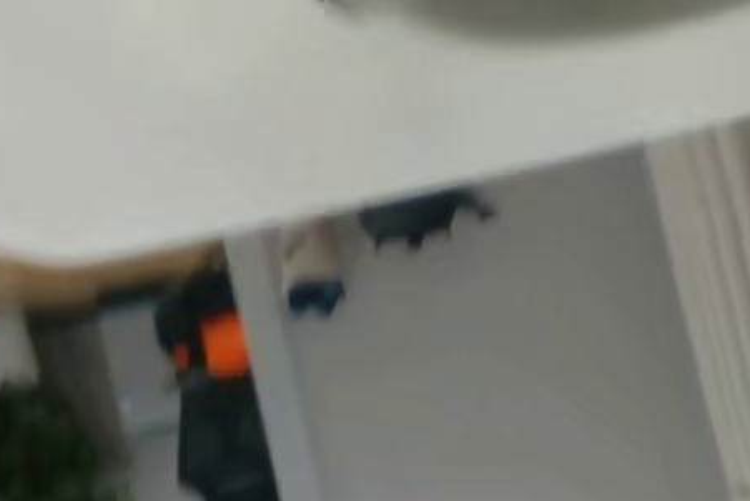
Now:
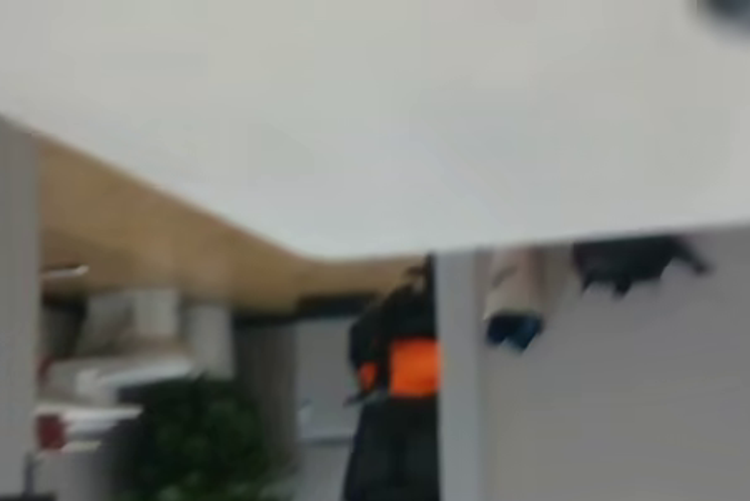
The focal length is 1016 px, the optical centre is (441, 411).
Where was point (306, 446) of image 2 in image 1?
[133, 437]
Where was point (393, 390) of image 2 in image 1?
[210, 369]
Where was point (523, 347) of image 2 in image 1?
[328, 311]
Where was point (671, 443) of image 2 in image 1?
[489, 383]
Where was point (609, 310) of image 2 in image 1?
[405, 266]
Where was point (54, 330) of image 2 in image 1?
out of view
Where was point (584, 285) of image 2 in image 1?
[377, 244]
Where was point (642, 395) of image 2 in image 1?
[454, 340]
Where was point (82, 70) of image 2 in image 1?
out of view
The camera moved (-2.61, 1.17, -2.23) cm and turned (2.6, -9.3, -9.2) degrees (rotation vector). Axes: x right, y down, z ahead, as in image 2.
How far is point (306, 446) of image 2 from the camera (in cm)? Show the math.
In image 1: (133, 437)
Lens distortion: small
Without the rotation = (133, 437) rotated by (-2.6, 9.3, 9.2) degrees = (301, 446)
Parallax in x = 301 - 306 = -5 px, too small to triangulate
Depth by eye ≈ 636.3 cm
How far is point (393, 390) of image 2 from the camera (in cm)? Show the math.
In image 1: (210, 369)
Lens distortion: small
Without the rotation = (210, 369) rotated by (-2.6, 9.3, 9.2) degrees = (384, 393)
Parallax in x = 384 - 393 = -9 px, too small to triangulate
Depth by eye ≈ 383.3 cm
